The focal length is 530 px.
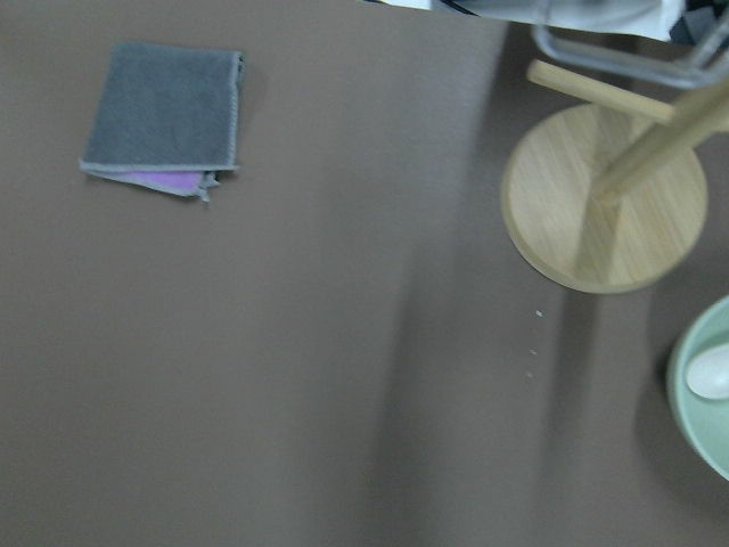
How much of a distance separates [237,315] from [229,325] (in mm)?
10

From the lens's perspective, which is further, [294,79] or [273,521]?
[294,79]

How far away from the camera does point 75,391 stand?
42.5 cm

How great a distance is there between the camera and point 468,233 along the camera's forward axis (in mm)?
414

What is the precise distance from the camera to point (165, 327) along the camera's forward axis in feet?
1.40

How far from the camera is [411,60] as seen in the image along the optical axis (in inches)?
17.38

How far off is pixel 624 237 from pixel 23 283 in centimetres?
48.6

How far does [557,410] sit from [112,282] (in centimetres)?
36.6

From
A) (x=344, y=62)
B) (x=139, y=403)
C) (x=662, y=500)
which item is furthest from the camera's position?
(x=344, y=62)

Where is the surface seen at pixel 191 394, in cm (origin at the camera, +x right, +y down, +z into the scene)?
(-13.7, 9.7, 41.5)

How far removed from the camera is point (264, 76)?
452mm

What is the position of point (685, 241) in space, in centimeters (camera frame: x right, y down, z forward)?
(23.5, -2.3, 38.7)

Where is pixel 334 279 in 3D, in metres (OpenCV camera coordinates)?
(-0.025, 0.006, 0.418)

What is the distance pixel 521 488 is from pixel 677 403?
0.399 ft

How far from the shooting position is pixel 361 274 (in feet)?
1.37

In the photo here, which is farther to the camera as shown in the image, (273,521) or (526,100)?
(526,100)

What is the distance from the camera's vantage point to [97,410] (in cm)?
42.0

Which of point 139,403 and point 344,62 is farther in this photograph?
point 344,62

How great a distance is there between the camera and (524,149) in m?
0.41

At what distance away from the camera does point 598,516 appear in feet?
1.22

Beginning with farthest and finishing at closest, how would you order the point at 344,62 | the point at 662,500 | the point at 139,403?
the point at 344,62 → the point at 139,403 → the point at 662,500

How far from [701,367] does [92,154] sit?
49.9 cm

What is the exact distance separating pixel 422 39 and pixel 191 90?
0.654 ft
